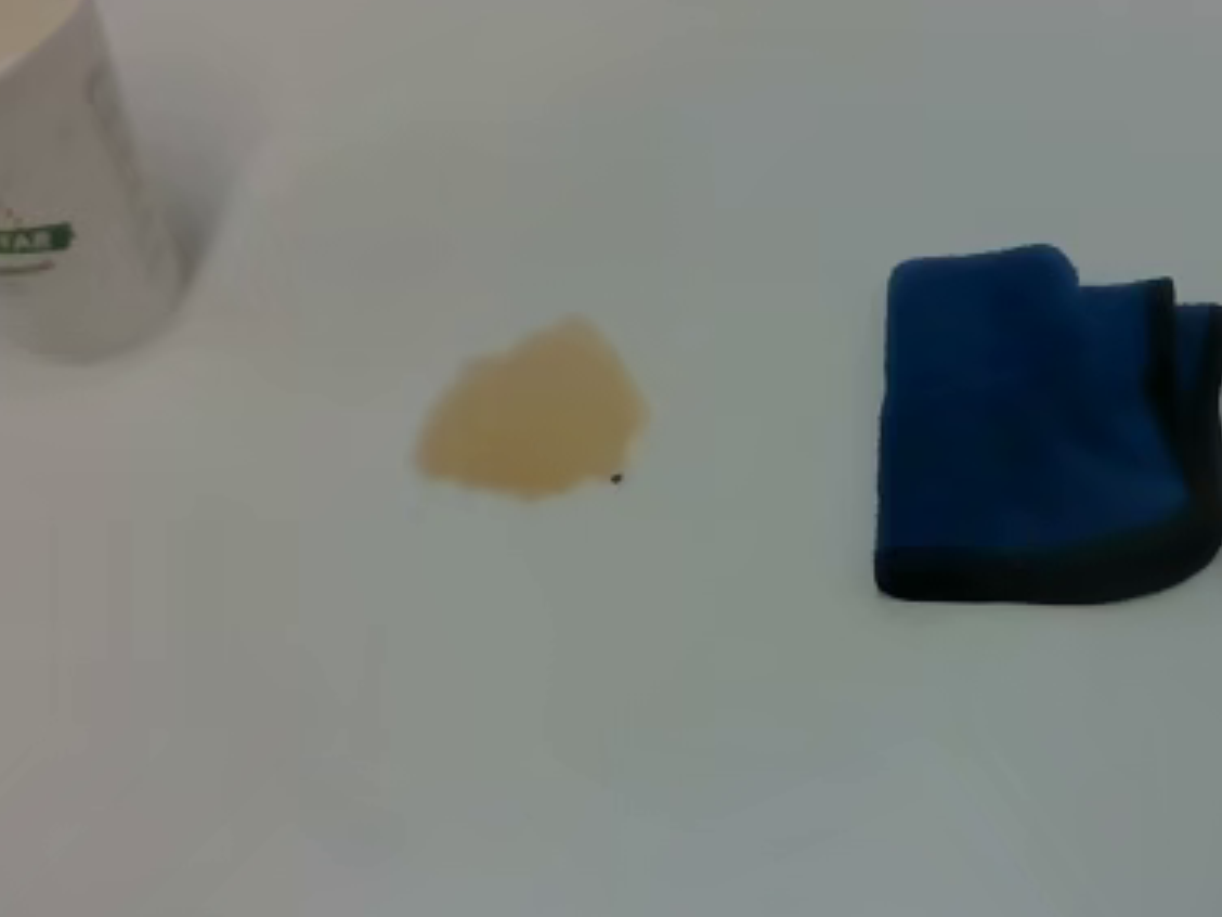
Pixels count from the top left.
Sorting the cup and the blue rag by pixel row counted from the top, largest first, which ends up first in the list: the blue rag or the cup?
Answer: the blue rag
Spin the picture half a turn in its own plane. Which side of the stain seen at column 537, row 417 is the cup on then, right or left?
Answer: right
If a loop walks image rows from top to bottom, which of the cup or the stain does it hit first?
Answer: the cup
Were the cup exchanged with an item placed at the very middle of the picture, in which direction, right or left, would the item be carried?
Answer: left
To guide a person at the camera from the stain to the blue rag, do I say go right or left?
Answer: right
